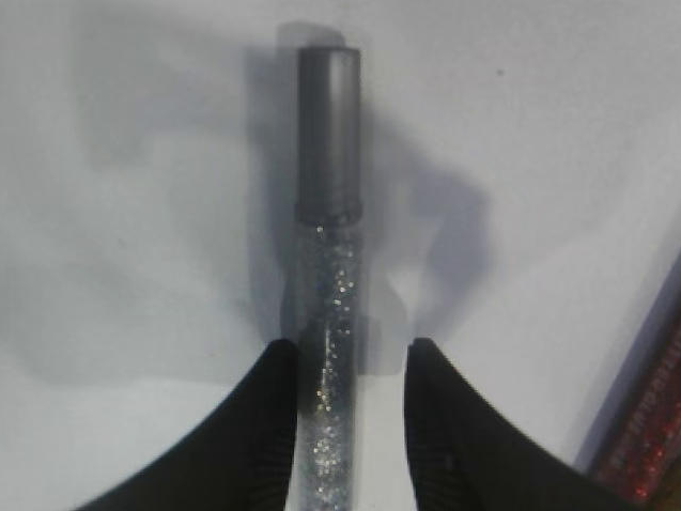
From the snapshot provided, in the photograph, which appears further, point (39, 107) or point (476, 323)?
point (476, 323)

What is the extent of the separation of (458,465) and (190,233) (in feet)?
0.230

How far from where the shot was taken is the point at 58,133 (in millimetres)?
102

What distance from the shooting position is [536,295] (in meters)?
0.127

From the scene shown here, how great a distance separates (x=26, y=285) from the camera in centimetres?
11.4

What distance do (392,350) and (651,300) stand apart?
65 millimetres

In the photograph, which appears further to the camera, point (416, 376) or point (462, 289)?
point (462, 289)

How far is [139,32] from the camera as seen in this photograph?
96 millimetres

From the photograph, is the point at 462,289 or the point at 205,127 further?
the point at 462,289

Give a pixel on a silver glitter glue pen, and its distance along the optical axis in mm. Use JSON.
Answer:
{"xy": [328, 266], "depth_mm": 107}

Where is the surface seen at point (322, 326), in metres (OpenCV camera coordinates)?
(-0.004, 0.015, 0.111)

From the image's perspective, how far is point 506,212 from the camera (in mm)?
118

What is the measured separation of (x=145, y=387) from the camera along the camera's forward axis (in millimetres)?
127

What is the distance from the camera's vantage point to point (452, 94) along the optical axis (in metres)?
0.106

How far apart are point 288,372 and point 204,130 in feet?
0.165

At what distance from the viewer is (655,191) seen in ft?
0.390

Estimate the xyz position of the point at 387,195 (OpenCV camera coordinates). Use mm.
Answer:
(10, -13, 113)

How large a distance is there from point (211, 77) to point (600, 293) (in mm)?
102
